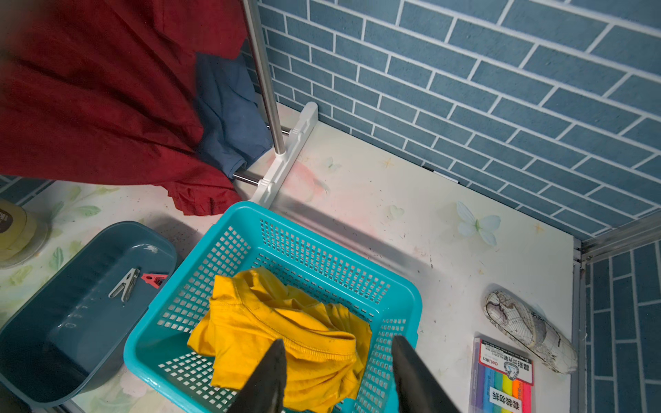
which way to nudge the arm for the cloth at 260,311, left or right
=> Left.
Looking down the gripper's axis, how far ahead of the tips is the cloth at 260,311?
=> Roughly 176 mm.
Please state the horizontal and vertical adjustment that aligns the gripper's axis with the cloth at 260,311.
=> 108 mm to the left, 178 mm down.
